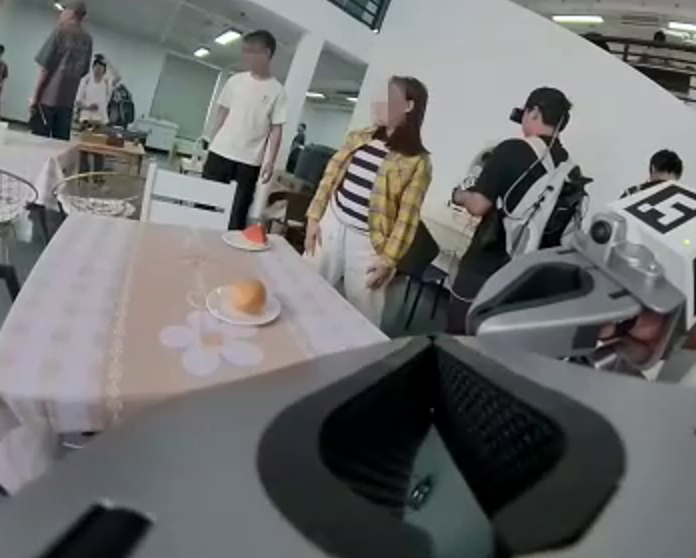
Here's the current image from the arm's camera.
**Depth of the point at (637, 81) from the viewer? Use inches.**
46.6 in

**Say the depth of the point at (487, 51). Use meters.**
2.092 m

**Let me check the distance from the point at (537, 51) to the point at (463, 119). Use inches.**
37.4 in

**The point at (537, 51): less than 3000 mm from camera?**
Yes

